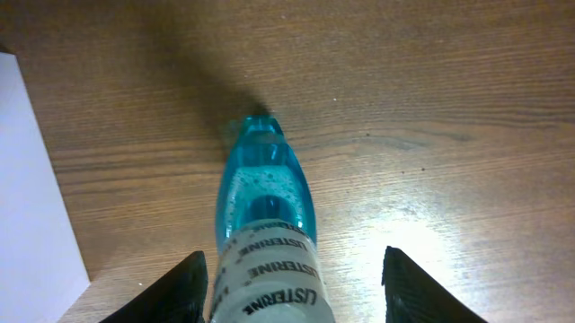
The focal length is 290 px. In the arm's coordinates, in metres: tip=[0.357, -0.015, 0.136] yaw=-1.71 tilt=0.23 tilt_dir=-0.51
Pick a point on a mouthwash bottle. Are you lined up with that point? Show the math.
Mouthwash bottle: at (268, 283)
Spot straight below the gripper: (271, 165)
Offset right in the image ≈ -0.006 m
Offset up in the image ≈ 0.012 m (as if seen from straight overhead; perspective puts the point's pixel below the landing spot)
Image right, in the arm's axes = (cos(yaw), sin(yaw)) = (cos(-1.71), sin(-1.71)) = (-0.139, -0.990)
Image up, in the arm's axes = (-sin(yaw), cos(yaw)) = (0.990, -0.139)
Move = offset right * image right + offset up * image up = -0.006 * (-0.139, -0.990) + 0.012 * (0.990, -0.139) = (0.013, 0.004) m
Target = tip + move = (0.357, -0.015) + (0.013, 0.004) = (0.370, -0.011) m
Distance to move = sqrt(0.013^2 + 0.004^2) = 0.014 m
Lined up (within 0.02 m)? 0.014 < 0.02, so yes
